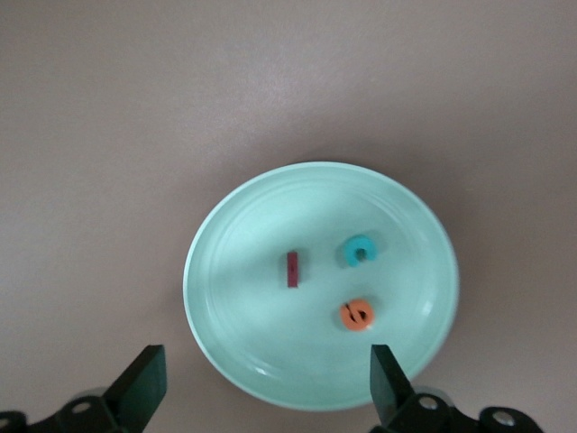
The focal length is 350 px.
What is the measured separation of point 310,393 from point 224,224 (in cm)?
15.5

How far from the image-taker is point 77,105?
0.794 ft

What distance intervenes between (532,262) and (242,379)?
0.795ft

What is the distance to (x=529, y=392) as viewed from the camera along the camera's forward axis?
299mm

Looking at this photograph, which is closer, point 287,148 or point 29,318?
point 287,148

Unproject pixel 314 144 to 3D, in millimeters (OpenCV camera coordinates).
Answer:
(16, -53, 247)

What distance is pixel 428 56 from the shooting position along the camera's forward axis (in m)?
0.231

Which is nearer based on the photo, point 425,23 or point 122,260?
point 425,23

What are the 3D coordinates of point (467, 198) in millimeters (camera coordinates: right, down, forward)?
(129, -17, 256)

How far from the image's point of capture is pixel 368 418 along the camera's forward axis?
308mm

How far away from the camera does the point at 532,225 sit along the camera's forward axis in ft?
0.856

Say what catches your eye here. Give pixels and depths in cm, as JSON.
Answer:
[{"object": "green plate", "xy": [225, 343], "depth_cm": 26.9}]

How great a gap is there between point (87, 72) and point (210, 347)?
0.214m

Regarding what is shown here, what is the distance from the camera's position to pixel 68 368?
299 mm

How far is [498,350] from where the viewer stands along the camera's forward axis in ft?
0.949

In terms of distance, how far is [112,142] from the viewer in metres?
0.248

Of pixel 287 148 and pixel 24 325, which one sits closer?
pixel 287 148
